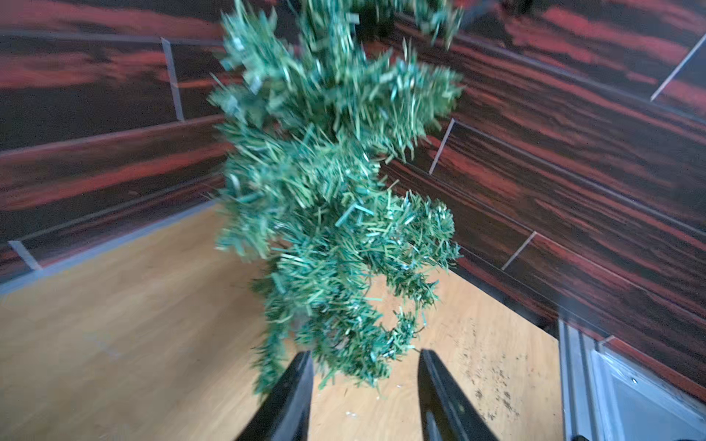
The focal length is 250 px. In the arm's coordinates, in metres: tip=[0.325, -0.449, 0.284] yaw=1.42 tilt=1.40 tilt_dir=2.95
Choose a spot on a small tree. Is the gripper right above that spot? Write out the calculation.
Small tree: at (327, 112)
Where the gripper would land: below the image
Error right in the image ≈ -0.031 m
Error up in the image ≈ 0.086 m
Image right, in the arm's axes = (cos(yaw), sin(yaw)) = (cos(1.42), sin(1.42)) = (0.150, 0.989)
Image up, in the arm's axes = (-sin(yaw), cos(yaw)) = (-0.989, 0.150)
Move = error right * image right + error up * image up = -0.031 * (0.150, 0.989) + 0.086 * (-0.989, 0.150) = (-0.090, -0.018) m
New position = tip + move = (0.325, -0.449) + (-0.090, -0.018) = (0.235, -0.467) m
Distance to move = sqrt((-0.090)^2 + (-0.018)^2) = 0.092 m
Lined up (within 0.02 m)? 0.092 >= 0.02, so no
